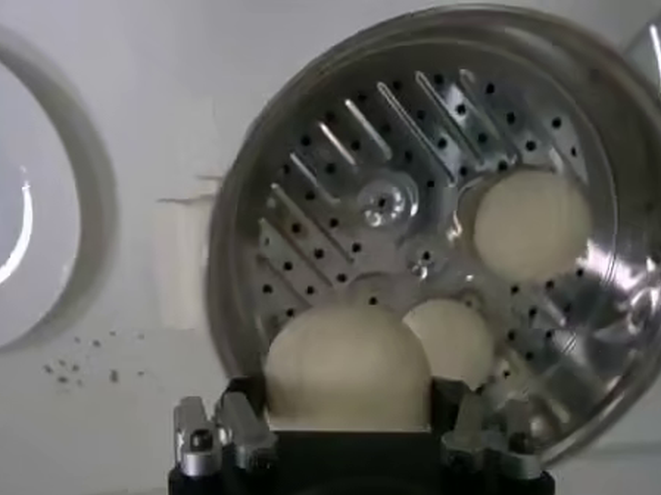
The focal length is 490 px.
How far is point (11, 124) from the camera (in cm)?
43.7
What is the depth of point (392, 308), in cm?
37.0
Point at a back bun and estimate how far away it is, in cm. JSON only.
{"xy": [460, 338], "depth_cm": 33.9}
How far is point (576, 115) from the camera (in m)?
0.326
